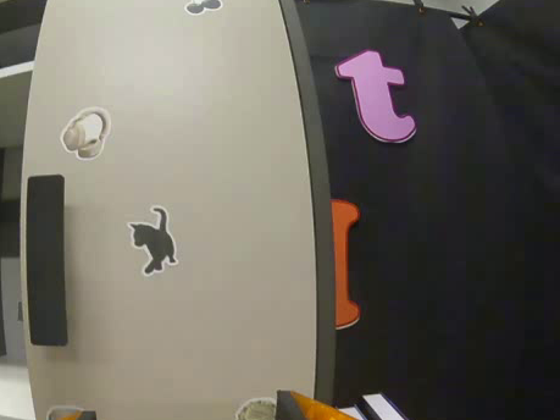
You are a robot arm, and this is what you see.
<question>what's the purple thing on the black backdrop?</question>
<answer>it's a cutout of a lowercase letter t.</answer>
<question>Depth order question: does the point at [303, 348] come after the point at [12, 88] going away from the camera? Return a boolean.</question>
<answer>False</answer>
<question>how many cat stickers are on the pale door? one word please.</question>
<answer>one</answer>
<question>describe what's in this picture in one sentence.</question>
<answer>a pale cabinet-like door with a dark handle and several stickers on it stands in front of a black curtain-like backdrop with a couple of colorful letter shapes.</answer>
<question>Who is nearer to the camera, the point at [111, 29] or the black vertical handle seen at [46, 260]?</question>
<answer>The black vertical handle seen at [46, 260].</answer>
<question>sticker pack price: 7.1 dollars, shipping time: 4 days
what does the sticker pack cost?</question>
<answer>7.1 dollars</answer>
